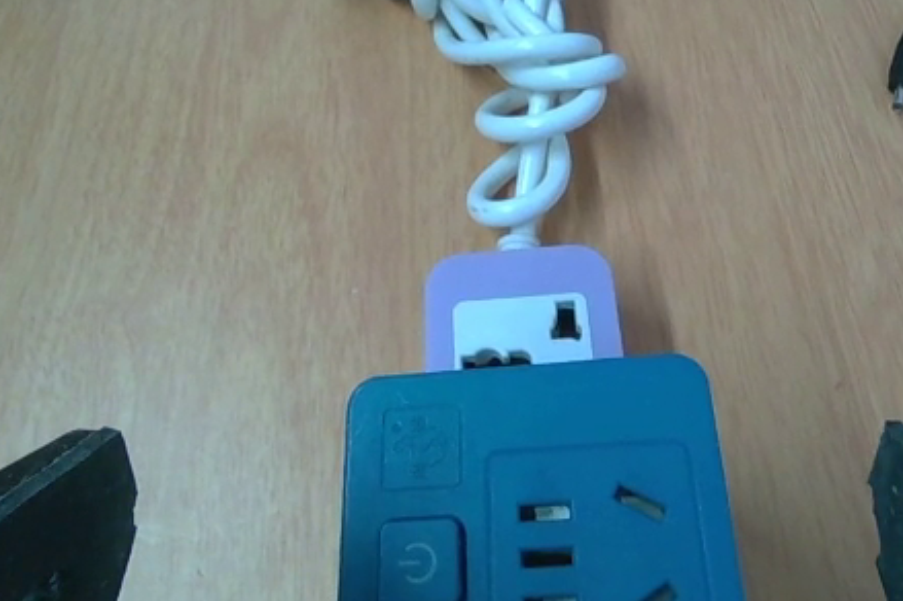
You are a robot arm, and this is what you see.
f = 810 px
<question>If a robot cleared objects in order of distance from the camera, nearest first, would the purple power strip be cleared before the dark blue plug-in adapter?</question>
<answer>no</answer>
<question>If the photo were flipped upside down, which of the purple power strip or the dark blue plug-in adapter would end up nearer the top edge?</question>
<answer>the dark blue plug-in adapter</answer>
